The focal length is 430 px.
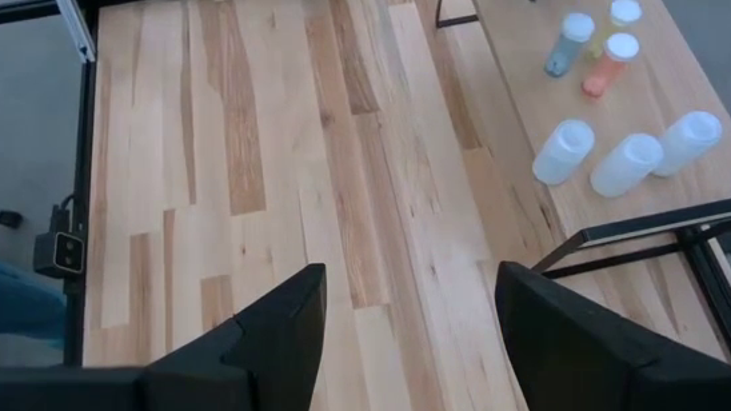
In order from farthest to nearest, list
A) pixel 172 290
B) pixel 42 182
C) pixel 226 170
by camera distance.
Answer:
pixel 42 182
pixel 226 170
pixel 172 290

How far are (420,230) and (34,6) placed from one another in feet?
2.372

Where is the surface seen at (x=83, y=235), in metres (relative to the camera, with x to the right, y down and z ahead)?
(-0.364, 0.039, 0.561)

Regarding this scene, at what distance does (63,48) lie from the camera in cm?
178.5

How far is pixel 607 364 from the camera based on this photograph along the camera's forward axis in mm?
63

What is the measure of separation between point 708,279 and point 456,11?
0.499 m

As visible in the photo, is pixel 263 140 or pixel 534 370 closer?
pixel 534 370

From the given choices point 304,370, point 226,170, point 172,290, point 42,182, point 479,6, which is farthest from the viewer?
point 42,182

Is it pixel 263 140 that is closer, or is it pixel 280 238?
pixel 280 238

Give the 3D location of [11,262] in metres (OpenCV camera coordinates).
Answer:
(-1.183, 0.189, 1.451)

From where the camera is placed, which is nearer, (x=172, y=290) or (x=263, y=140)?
(x=172, y=290)

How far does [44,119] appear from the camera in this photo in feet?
5.440

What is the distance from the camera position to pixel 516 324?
0.303 ft

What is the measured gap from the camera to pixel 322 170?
1.906ft

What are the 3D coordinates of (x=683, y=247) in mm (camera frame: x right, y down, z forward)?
(383, 51, 510)

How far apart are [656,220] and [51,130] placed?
6.375 ft

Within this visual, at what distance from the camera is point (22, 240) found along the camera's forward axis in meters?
1.477

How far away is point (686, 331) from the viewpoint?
0.480m

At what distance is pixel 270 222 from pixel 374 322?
183 mm

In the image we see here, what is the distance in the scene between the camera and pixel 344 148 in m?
0.591

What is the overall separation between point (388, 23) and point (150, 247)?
47.1 centimetres

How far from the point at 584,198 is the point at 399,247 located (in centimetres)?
22.3

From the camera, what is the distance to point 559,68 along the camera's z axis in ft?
1.408
